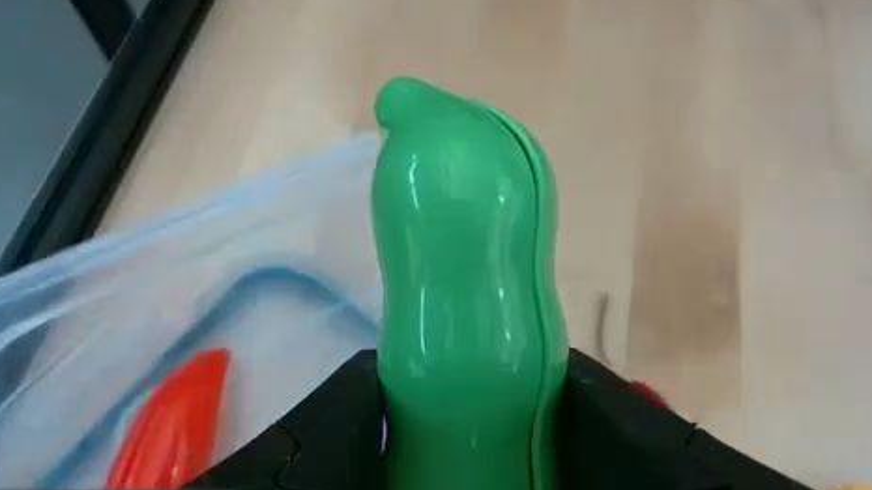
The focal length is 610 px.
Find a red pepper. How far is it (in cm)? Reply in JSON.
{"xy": [173, 419], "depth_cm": 20.1}
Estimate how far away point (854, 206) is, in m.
0.281
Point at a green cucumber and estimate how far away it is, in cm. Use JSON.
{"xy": [461, 417], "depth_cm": 8.2}
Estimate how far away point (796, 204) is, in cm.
28.1
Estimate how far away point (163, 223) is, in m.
0.181
